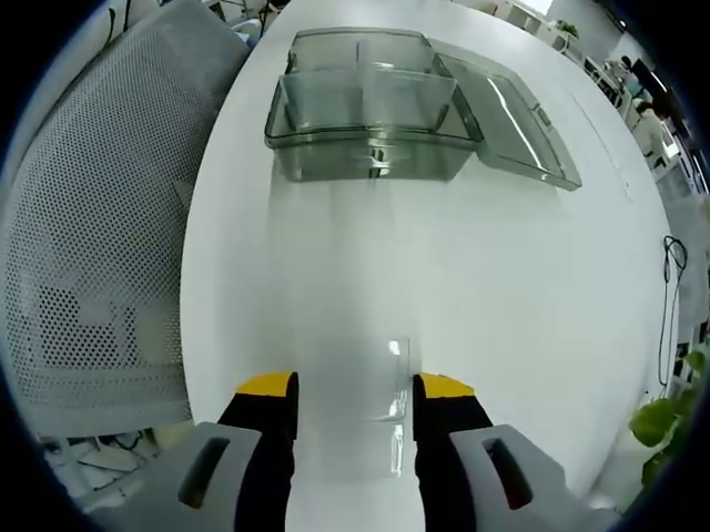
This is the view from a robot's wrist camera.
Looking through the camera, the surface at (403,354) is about 12.1 cm away.
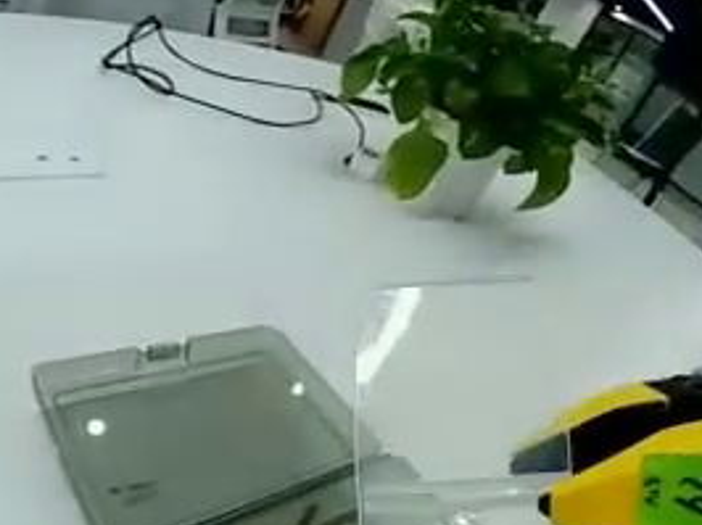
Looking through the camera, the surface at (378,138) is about 89.3 cm away.
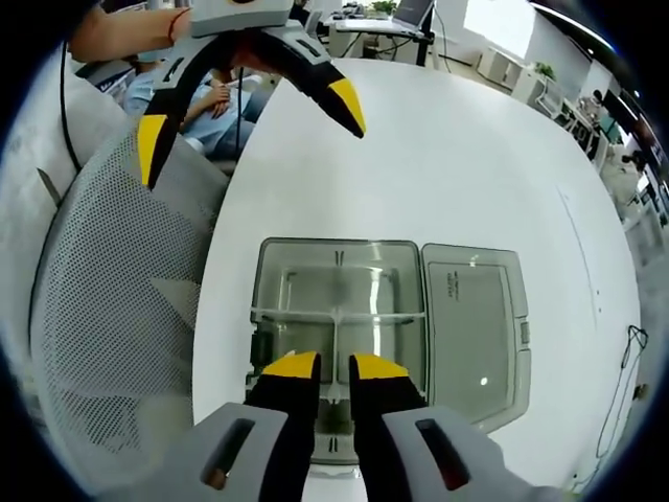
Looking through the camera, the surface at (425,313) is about 13.7 cm away.
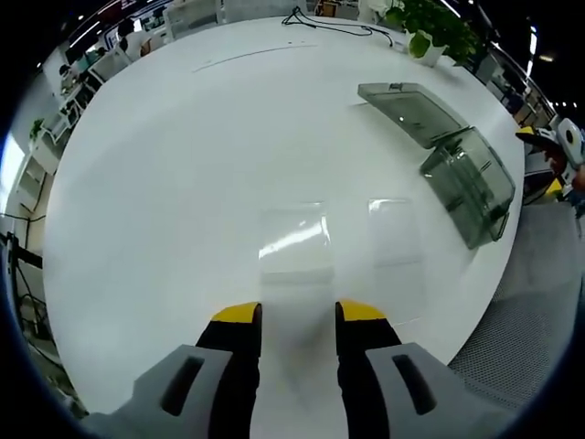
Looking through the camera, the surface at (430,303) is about 12.6 cm away.
